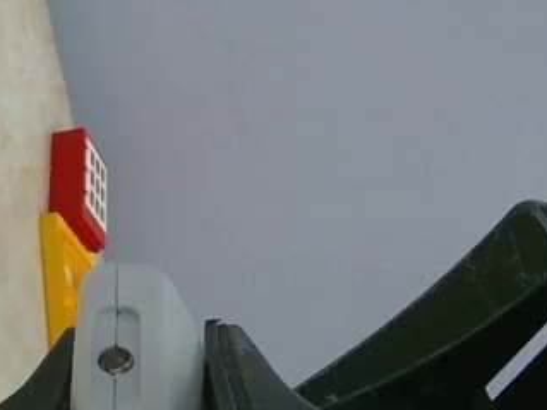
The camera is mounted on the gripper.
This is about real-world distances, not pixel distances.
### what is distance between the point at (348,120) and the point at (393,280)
About 0.178 metres.

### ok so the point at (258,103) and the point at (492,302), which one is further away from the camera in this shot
The point at (258,103).

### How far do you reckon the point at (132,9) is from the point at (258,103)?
About 0.165 metres.

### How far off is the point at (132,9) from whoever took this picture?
About 0.778 metres.

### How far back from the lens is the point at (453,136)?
About 0.795 metres.

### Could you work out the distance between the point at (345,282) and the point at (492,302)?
About 0.658 metres.

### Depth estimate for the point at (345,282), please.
About 0.825 metres.

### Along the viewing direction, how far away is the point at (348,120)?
About 0.794 metres.

